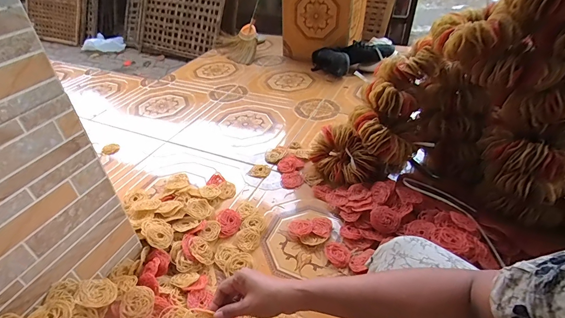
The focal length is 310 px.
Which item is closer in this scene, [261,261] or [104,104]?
[261,261]

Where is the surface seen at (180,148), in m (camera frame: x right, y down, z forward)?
(-0.345, -0.036, 1.035)

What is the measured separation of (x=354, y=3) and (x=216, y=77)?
0.71m

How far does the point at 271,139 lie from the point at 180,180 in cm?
34.8

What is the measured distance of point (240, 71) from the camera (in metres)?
1.56

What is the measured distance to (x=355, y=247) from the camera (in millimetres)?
687

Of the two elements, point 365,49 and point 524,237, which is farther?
point 365,49

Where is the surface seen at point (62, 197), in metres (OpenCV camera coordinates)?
(-0.338, 0.059, 0.455)

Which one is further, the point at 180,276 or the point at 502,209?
the point at 502,209

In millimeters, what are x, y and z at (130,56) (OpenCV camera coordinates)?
(-1047, -703, 2108)

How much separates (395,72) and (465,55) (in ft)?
0.52

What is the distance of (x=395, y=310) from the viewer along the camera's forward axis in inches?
15.53

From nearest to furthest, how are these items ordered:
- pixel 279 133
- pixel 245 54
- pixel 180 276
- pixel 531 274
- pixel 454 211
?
pixel 531 274 < pixel 180 276 < pixel 454 211 < pixel 279 133 < pixel 245 54

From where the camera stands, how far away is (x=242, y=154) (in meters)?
1.00

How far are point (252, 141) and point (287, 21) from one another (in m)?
0.80

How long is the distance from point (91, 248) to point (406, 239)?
0.54 m

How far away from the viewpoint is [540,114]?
25.13 inches

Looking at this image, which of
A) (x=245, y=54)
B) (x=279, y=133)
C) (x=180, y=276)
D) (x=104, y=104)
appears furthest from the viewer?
(x=245, y=54)

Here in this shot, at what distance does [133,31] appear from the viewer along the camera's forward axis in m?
2.21

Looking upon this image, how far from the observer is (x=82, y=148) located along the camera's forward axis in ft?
1.53

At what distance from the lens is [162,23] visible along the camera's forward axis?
204.5 centimetres

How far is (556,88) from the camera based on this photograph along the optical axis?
637 mm

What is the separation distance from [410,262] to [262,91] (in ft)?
3.34
